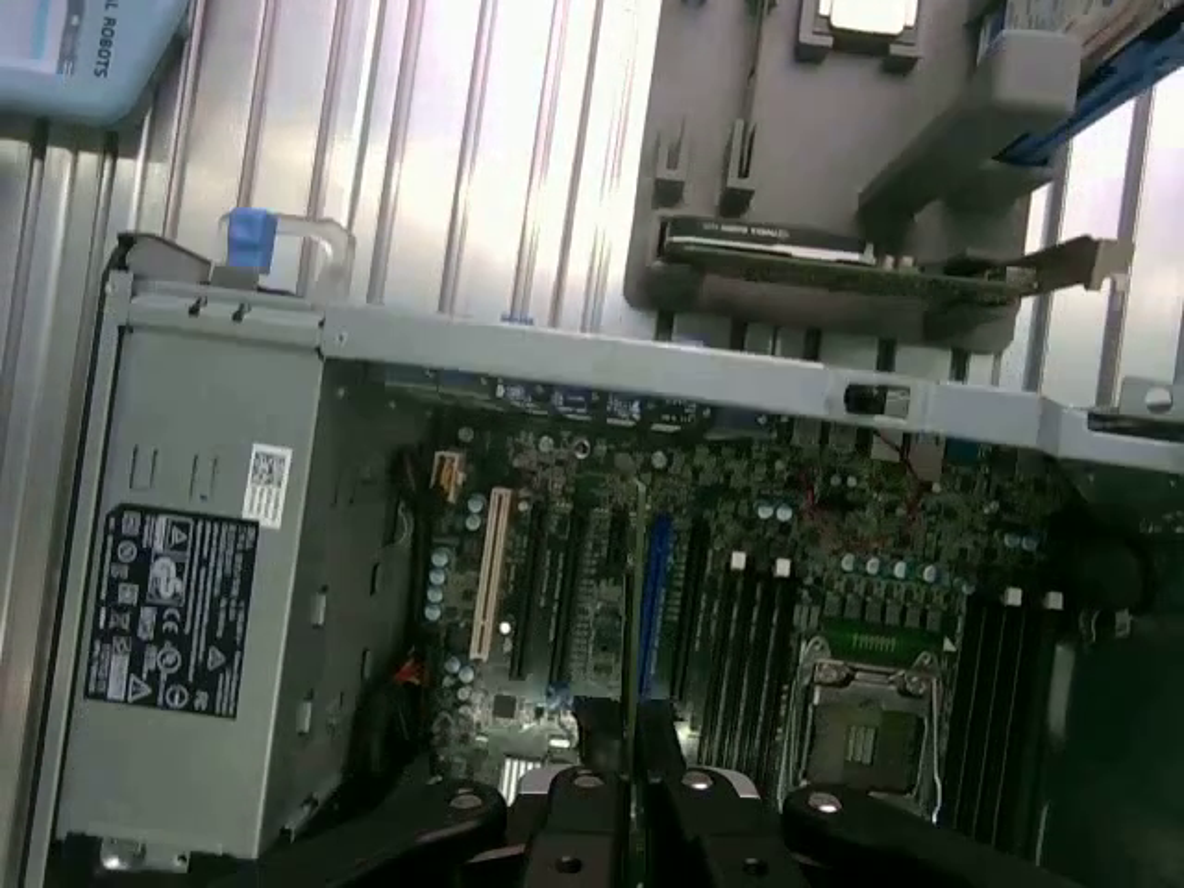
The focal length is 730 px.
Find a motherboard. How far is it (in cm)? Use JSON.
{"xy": [783, 568], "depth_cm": 35.3}
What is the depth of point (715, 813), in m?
0.097
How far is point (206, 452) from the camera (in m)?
0.231
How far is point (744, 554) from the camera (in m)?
0.355
